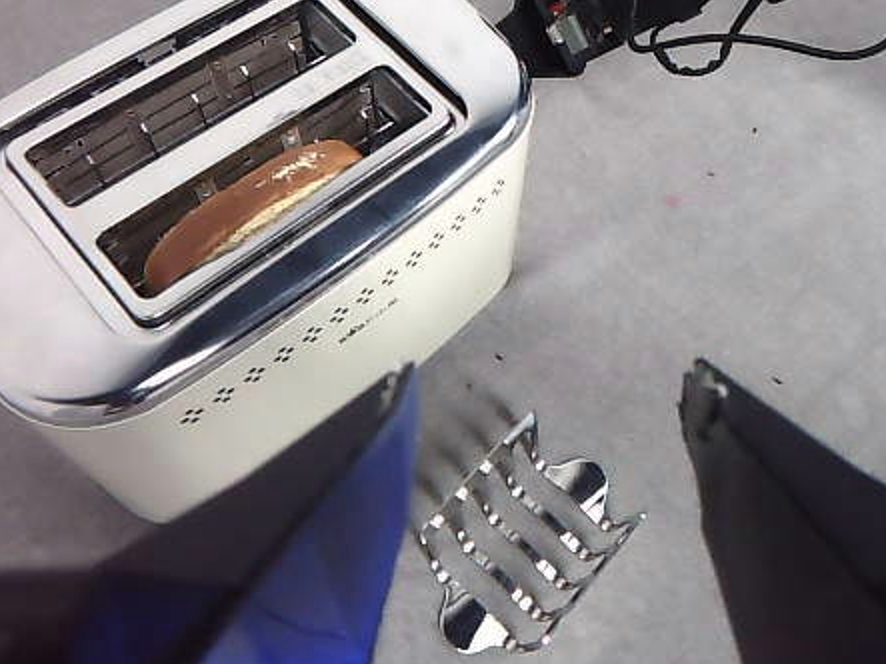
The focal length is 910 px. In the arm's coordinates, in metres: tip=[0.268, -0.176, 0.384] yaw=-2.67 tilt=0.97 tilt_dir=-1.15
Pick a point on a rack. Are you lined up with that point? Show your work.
Rack: pixel (517, 541)
Where the gripper would land if it went straight down: below the picture
Error right in the picture ~ 0.003 m
Error up in the picture ~ 0.077 m
Picture right, in the arm's axes = (cos(yaw), sin(yaw)) = (cos(-2.67), sin(-2.67)) = (-0.891, -0.454)
Picture up, in the arm's axes = (-sin(yaw), cos(yaw)) = (0.454, -0.891)
Move = error right * picture right + error up * picture up = 0.003 * (-0.891, -0.454) + 0.077 * (0.454, -0.891) = (0.032, -0.070) m
Goal = tip + move = (0.268, -0.176) + (0.032, -0.070) = (0.300, -0.246) m
Length of the move = sqrt(0.032**2 + (-0.070)**2) = 0.077 m
Lined up (within 0.02 m)? 0.077 >= 0.02, so no
